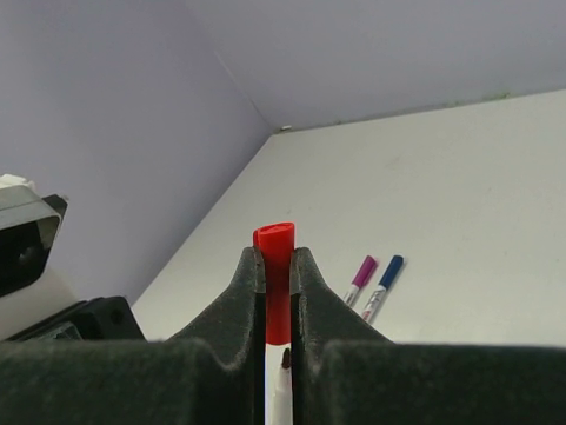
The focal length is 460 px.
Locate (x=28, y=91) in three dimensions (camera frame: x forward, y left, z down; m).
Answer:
(0.720, 0.401, -0.191)

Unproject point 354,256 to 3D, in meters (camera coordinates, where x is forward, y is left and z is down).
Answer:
(0.565, -0.088, 0.053)

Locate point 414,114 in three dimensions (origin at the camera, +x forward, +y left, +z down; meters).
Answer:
(0.721, -0.206, -0.153)

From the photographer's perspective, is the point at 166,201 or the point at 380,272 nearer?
the point at 380,272

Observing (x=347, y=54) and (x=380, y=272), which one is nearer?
(x=380, y=272)

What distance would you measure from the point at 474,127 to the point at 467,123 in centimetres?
1.8

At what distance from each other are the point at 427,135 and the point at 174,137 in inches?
18.54

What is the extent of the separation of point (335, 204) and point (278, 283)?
1.789 feet

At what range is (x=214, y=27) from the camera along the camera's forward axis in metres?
0.88

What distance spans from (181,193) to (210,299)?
287 millimetres

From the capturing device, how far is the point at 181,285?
0.76 meters

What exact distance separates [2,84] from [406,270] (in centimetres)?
64.8

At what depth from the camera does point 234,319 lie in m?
0.09

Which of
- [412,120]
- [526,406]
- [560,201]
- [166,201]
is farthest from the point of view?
[166,201]

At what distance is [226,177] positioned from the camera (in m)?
0.96

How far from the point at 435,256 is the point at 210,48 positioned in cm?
65.0

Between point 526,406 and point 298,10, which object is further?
point 298,10

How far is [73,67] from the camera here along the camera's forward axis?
2.492ft

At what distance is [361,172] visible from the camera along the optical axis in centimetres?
68.8

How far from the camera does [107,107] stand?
800mm

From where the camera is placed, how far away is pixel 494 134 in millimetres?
575

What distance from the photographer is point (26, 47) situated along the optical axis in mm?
715

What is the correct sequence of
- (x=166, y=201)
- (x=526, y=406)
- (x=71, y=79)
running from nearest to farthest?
(x=526, y=406)
(x=71, y=79)
(x=166, y=201)
